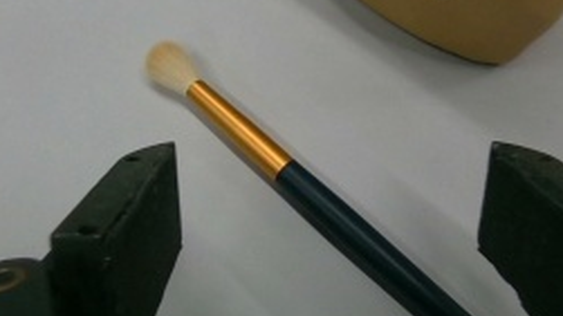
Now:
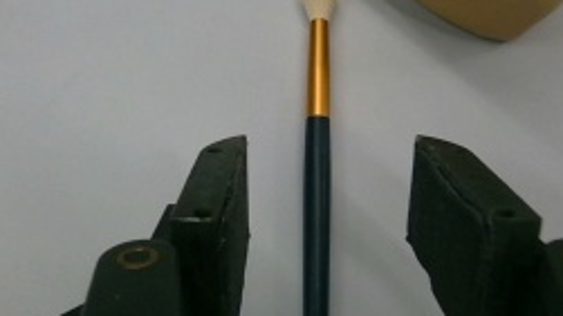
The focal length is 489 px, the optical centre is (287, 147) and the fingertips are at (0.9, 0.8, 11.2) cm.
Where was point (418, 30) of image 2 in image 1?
[399, 56]
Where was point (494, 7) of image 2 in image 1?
[485, 23]
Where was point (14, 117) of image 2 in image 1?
out of view
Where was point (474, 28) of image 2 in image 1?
[463, 50]
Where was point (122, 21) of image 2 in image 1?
[57, 59]
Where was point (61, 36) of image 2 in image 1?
out of view
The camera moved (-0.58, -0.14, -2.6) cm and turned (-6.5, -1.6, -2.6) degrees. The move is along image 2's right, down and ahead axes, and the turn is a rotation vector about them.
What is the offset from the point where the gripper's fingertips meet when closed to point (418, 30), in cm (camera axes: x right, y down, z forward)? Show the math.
Match in image 1: (399, 56)
Lens distortion: small
Without the rotation = (399, 56) rotated by (6.5, 1.6, 2.6) degrees = (422, 2)
Parallax in y = 2 - 30 = -28 px
Pixels from centre = 2 - 147 = -145 px
Depth = (focal length × move down - pixels from centre × move ahead) / parallax = (489 × (-0.14) - (-145) × (-2.6)) / (-28) = (-68.46 - 377) / (-28) = -445.46 / (-28) = 15.9 cm
Right of the camera = (x - centre x) × depth / focal length = (418 - 287) × 15.9 / 489 = 4.3 cm
Down from the camera = (y - centre y) × depth / focal length = (30 - 147) × 15.9 / 489 = -3.8 cm
From the fingertips = (right, down, depth) - fingertips = (4.3, -3.8, 15.9) - (0.9, 0.8, 11.2) = (3.4, -4.6, 4.7) cm
If I closed now, would that point be between the fingertips? no
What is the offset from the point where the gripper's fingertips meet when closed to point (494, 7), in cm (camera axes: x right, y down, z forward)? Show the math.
Match in image 1: (485, 23)
Lens distortion: small
Without the rotation = (485, 23) rotated by (6.5, 1.6, 2.6) degrees = (516, -30)
Parallax in y = -30 - 7 = -37 px
Pixels from centre = -30 - 147 = -177 px
Depth = (focal length × move down - pixels from centre × move ahead) / parallax = (489 × (-0.14) - (-177) × (-2.6)) / (-37) = (-68.46 - 460.2) / (-37) = -528.66 / (-37) = 14.3 cm
Right of the camera = (x - centre x) × depth / focal length = (494 - 287) × 14.3 / 489 = 6.1 cm
Down from the camera = (y - centre y) × depth / focal length = (7 - 147) × 14.3 / 489 = -4.1 cm
From the fingertips = (right, down, depth) - fingertips = (6.1, -4.1, 14.3) - (0.9, 0.8, 11.2) = (5.2, -4.9, 3.1) cm
If I closed now, would that point be between the fingertips? no
